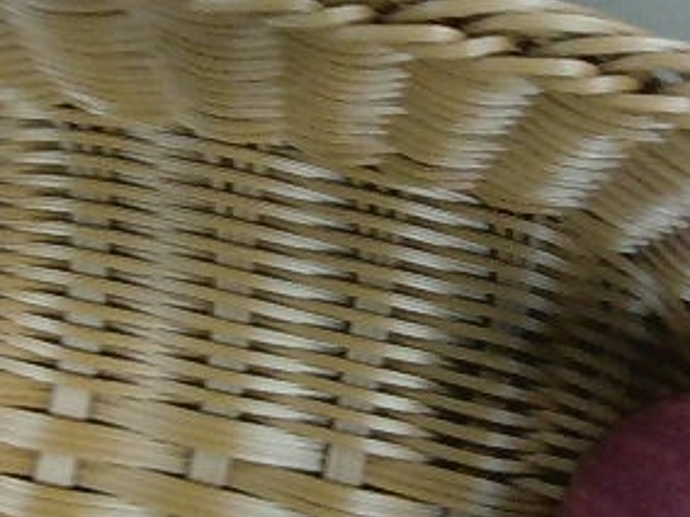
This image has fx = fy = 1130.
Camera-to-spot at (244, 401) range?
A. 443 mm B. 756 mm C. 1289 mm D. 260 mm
D
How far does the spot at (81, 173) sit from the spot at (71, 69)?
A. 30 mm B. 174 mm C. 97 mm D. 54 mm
A
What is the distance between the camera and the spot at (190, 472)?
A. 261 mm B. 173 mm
A
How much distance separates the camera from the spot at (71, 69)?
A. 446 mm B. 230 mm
B
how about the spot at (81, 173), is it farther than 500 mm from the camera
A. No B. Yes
A
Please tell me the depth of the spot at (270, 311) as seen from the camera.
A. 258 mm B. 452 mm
A
